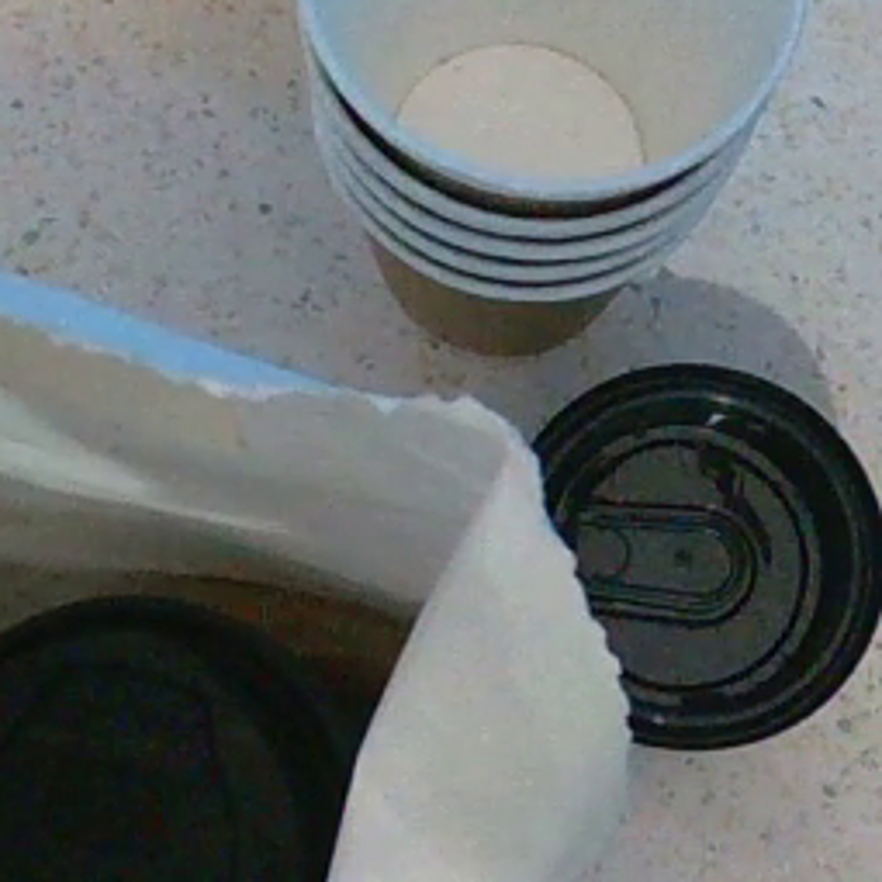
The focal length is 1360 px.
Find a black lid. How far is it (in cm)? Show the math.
Position in the image: (714, 506)
Endpoints: (659, 366), (796, 721)
Span in the image = √((796 - 659)² + (721 - 366)²) = 381 px
Actual span ≈ 8.8 cm
Depth = focal length · actual span / span in the image = 1360 · 8.8 / 381 = 31.4 cm
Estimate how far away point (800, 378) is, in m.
0.368
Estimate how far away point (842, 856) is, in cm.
34.3
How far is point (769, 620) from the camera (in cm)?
32.7
